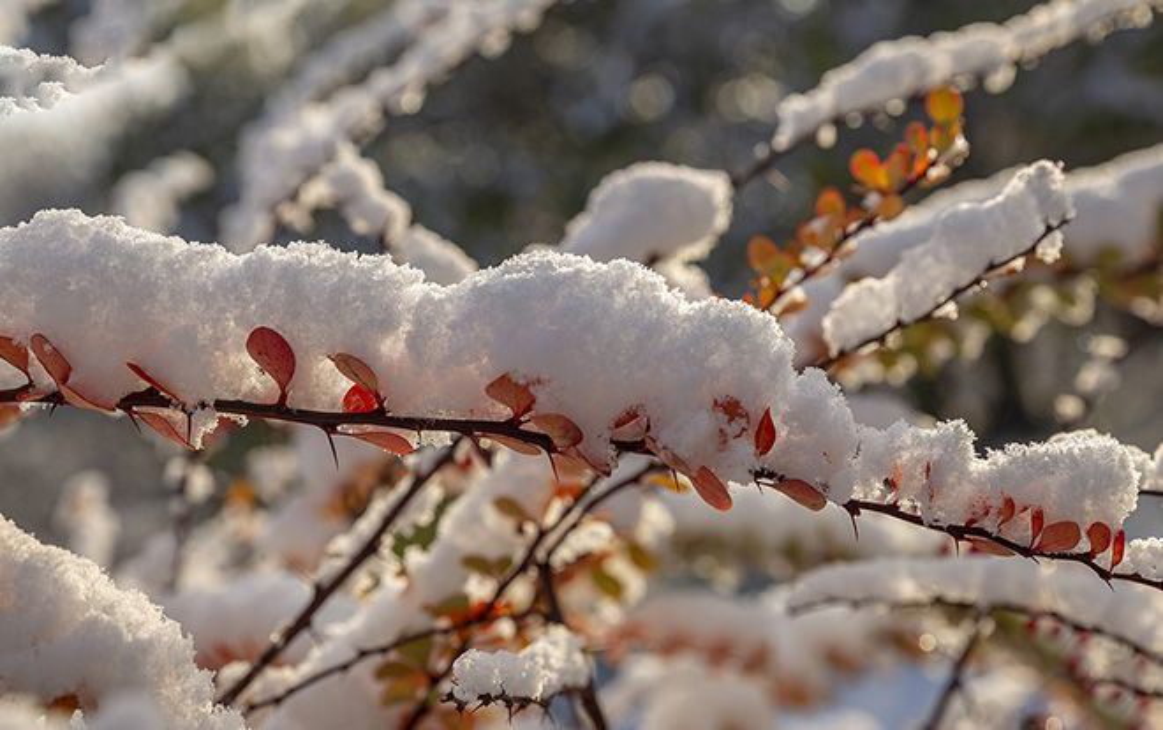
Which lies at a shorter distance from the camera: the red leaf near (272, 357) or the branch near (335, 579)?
red leaf
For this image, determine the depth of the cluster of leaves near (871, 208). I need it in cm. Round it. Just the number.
59
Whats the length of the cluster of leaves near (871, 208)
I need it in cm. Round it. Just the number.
9
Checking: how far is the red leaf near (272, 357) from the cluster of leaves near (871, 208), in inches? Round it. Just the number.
10
